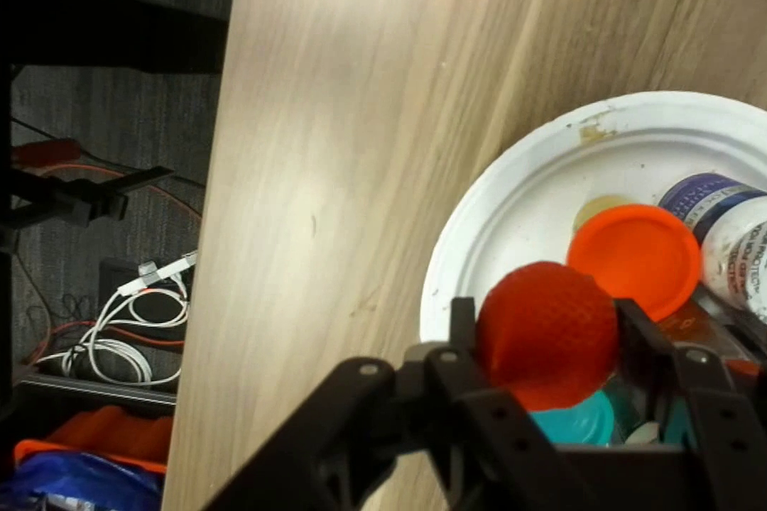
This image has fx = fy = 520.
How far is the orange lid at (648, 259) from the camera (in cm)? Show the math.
Physical span ≈ 5.1 cm
Endpoints: (585, 222), (696, 287)
Span in pixels = √((696 - 585)² + (287 - 222)²) = 129 px
Distance = focal length × physical span / span in pixels = 520 × 5.1 / 129 = 20.6 cm
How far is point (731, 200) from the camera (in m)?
0.203
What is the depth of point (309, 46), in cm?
23.3
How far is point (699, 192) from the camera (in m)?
0.221
